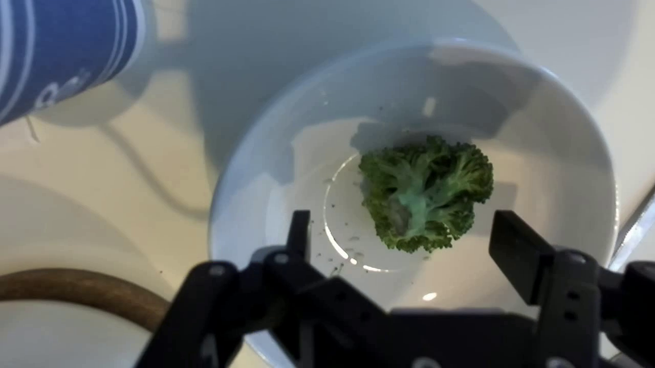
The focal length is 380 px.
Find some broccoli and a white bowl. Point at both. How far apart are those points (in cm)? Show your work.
Broccoli: pixel (424, 194), depth ≈ 16.8 cm
White bowl: pixel (573, 168), depth ≈ 16.9 cm
Gap in the image plane ≈ 6.8 cm
Depth gap = 16.9 - 16.8 = 0.1 cm
Distance = √(gap in the image plane² + depth gap²) = √(6.8² + 0.1²) = 6.8 cm
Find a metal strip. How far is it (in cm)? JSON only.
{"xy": [635, 232], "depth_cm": 23.0}
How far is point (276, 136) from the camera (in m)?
0.158
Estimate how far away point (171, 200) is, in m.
0.208
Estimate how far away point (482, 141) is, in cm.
19.3
